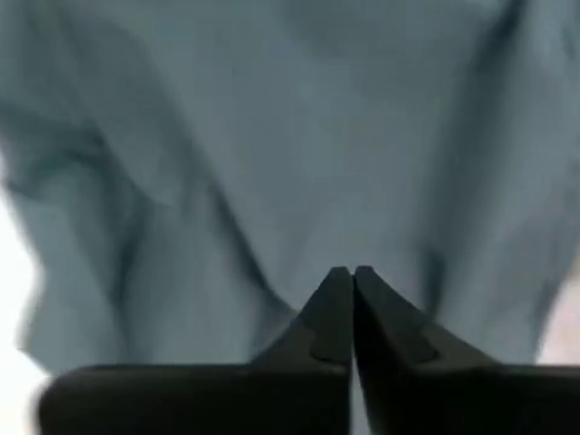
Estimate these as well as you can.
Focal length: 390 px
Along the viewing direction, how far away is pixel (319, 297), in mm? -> Pixel (319, 297) sits about 83 mm away.
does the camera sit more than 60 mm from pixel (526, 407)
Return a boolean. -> False
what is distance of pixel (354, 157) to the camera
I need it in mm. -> The depth is 226 mm.
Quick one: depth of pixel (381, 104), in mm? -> I'd say 226 mm.
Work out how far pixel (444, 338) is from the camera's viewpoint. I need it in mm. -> Maybe 65 mm.
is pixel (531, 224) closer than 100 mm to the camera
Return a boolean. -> False
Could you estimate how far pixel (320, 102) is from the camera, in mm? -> 225 mm.
